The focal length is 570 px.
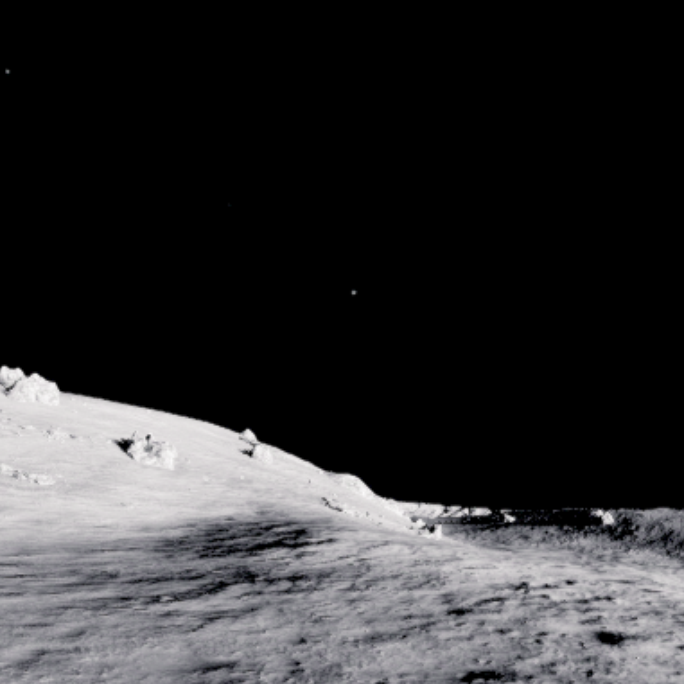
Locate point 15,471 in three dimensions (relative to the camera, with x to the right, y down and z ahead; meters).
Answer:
(-25.47, 10.13, 40.46)

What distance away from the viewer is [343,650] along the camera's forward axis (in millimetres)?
9520

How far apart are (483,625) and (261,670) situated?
19.8 feet

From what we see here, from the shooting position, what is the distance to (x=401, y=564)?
20899mm

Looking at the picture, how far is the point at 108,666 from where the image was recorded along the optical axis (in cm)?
758

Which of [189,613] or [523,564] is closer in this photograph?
[189,613]

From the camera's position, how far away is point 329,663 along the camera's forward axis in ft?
28.6

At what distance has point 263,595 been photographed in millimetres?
14130

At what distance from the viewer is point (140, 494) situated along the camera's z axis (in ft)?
144

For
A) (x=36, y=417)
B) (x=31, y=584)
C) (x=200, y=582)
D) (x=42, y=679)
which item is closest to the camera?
(x=42, y=679)

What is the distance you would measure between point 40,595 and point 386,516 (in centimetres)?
6864

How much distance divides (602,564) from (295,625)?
61.5m

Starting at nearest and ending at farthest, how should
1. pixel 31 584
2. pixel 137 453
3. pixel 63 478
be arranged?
pixel 31 584
pixel 63 478
pixel 137 453

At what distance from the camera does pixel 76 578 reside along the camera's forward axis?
48.9 feet

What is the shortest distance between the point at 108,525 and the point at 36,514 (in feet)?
14.4

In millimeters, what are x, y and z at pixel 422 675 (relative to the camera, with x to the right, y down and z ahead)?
(1242, 5195, 8473)

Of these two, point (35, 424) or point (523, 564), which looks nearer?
point (523, 564)

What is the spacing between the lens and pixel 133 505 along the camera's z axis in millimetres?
40028

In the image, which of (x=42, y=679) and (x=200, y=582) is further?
(x=200, y=582)

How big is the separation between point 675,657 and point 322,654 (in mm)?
6604

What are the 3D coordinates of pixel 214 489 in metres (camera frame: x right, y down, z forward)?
(-12.62, 14.78, 53.90)

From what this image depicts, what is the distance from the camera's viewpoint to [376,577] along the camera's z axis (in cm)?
1798

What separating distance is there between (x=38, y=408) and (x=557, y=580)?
207 ft
